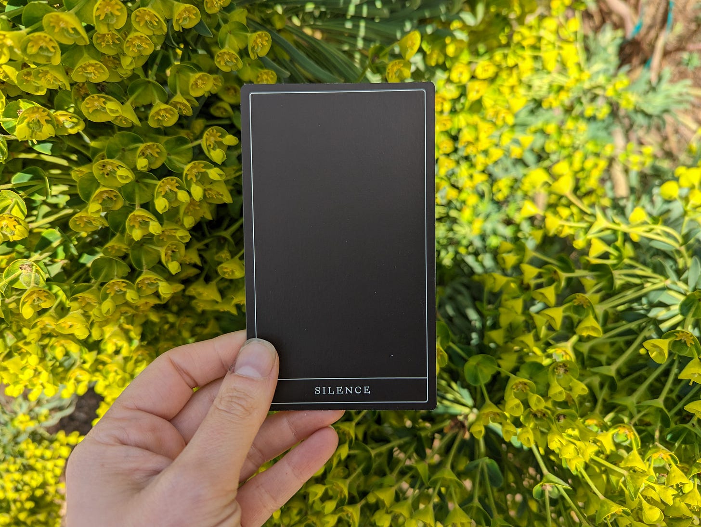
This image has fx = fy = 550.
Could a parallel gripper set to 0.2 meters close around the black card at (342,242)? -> Yes
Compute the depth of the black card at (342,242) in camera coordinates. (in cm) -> About 20.3 centimeters
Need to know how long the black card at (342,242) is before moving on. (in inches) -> About 4.7 inches
